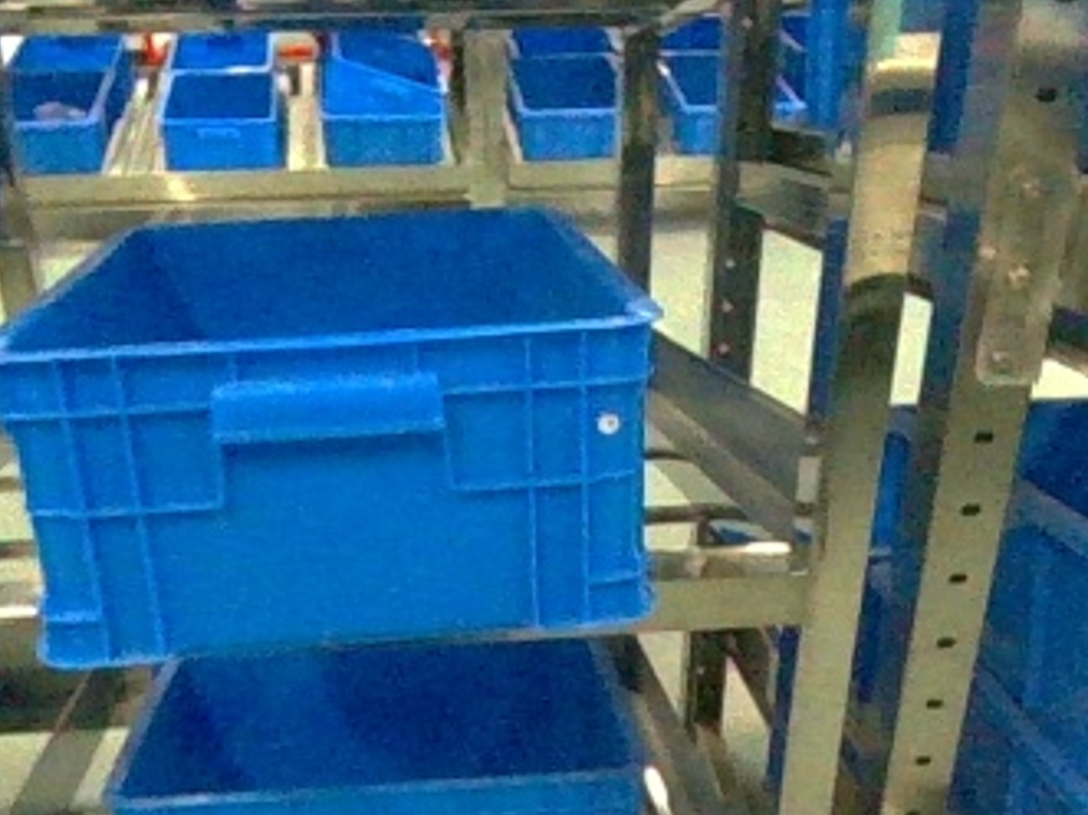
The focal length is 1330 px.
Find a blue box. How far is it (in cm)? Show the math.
Location: (300, 432)
Edges: (19, 455), (642, 405)
Size in the image = √((642 − 19)² + (455 − 405)²) = 625 px
Real size ≈ 30.0 cm
Depth = focal length × real size ÷ size in the image = 1330 × 30.0 ÷ 625 = 63.8 cm
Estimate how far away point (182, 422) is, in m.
0.62
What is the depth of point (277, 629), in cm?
67.3
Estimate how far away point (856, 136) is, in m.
0.68
